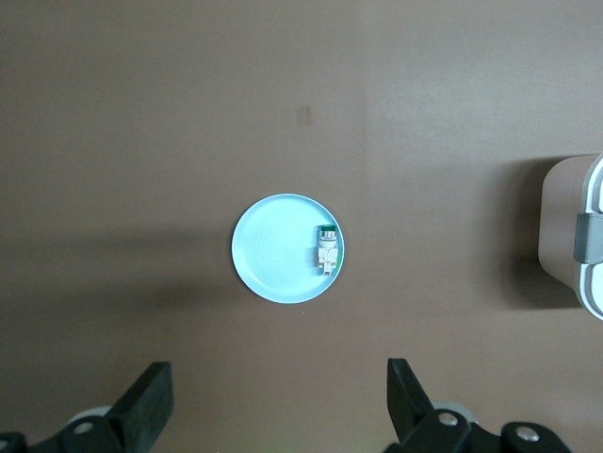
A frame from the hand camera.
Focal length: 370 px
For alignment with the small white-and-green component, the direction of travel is right.
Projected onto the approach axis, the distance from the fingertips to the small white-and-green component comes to 16.5 in.
